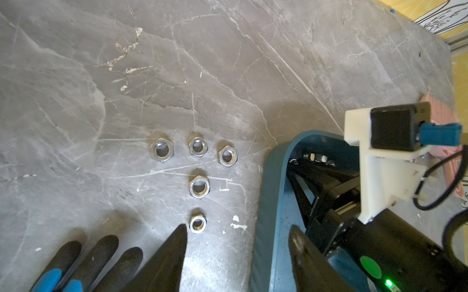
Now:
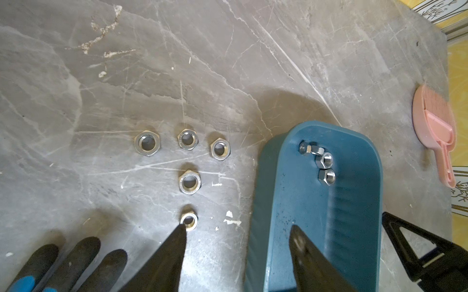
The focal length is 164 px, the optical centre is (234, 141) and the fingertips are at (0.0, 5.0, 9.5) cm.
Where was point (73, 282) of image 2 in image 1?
[95, 275]
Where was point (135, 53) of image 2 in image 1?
[152, 69]
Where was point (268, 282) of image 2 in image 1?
[273, 284]
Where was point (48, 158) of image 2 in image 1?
[75, 162]
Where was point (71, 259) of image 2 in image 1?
[94, 254]
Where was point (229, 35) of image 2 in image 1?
[237, 51]
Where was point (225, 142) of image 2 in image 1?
[232, 149]
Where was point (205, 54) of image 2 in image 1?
[215, 69]
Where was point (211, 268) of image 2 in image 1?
[218, 270]
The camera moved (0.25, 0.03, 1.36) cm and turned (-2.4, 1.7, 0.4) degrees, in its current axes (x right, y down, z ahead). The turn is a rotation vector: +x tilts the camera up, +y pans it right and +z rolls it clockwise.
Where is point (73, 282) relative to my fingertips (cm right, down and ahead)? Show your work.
Match in image 1: (95, 275)
Lens distortion: small
With the camera's turn undone = (95, 275) rotated by (2.4, -1.7, -0.4) degrees = (92, 268)
Shift in x = 92 - 73 = 19 px
Pixels from centre = 92 - 234 = -142 px
Depth = (focal length * move right - pixels from centre * move ahead) / shift = (164 * 0.25 - (-142) * 1.36) / 19 = (41 - (-193.12)) / 19 = 234.12 / 19 = 12.3 cm
Right of the camera: about -12.2 cm
Down from the camera: about 10.0 cm
Offset = (right, down, depth) - fingertips = (-12.2, 10.0, 12.3) - (0.0, 5.0, 9.5) = (-12.2, 5.0, 2.8) cm
Between the fingers? no
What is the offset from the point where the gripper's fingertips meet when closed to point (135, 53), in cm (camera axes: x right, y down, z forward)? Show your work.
Match in image 1: (152, 69)
Lens distortion: small
With the camera's turn undone = (152, 69) rotated by (2.4, -1.7, -0.4) degrees = (144, 60)
Shift in x = 144 - 135 = 9 px, too small to triangulate
Depth: about 17.8 cm
Right of the camera: about -10.9 cm
Down from the camera: about -9.0 cm
Offset = (right, down, depth) - fingertips = (-10.9, -9.0, 17.8) - (0.0, 5.0, 9.5) = (-10.9, -14.0, 8.3) cm
Between the fingers? no
